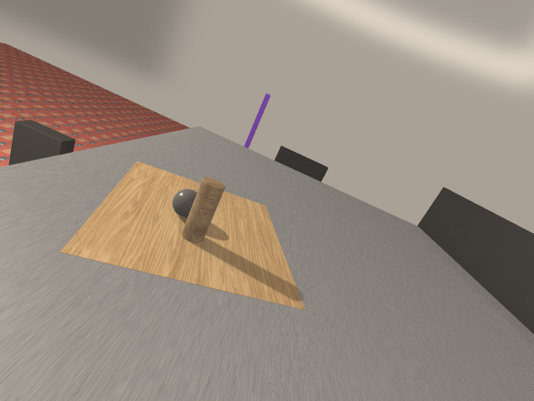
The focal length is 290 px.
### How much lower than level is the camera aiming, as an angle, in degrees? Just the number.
18

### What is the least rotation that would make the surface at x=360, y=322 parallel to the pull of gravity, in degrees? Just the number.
90

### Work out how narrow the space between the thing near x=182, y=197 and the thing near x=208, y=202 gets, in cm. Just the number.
2

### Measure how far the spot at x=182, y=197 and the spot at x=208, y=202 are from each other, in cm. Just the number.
7

